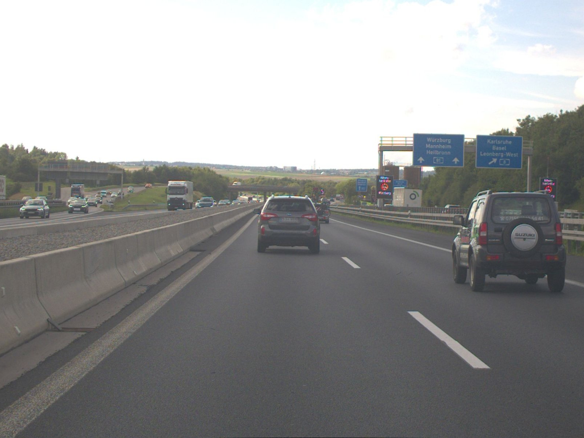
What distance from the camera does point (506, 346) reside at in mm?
13370

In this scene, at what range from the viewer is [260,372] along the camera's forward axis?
11.3 m

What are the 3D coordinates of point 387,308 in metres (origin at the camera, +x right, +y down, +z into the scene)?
(1.39, 1.30, 18.29)

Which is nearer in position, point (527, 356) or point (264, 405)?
point (264, 405)

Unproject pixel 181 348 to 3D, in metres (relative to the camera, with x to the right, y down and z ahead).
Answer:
(-1.14, 1.32, 12.94)

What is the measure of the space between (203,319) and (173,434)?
8.18 m

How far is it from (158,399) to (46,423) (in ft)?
4.22

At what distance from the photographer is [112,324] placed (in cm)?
1580

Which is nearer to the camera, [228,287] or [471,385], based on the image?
[471,385]

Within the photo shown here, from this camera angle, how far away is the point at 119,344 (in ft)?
43.9

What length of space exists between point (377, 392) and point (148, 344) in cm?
396

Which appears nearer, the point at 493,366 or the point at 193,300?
the point at 493,366

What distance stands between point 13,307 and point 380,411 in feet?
17.4

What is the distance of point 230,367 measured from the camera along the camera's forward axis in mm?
11679

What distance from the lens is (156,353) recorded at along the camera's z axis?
41.2ft

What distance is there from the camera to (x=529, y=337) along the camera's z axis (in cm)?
1433

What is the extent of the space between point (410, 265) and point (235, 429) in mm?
22722

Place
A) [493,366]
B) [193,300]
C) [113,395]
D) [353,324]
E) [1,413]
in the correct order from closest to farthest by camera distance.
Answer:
[1,413]
[113,395]
[493,366]
[353,324]
[193,300]

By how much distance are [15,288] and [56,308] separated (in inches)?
69.5

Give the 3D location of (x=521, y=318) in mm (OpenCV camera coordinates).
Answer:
(3103, 1336, 16842)

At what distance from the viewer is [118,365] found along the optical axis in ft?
38.6

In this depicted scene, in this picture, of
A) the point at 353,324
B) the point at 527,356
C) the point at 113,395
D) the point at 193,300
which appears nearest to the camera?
the point at 113,395

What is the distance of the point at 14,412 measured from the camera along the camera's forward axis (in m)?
9.18
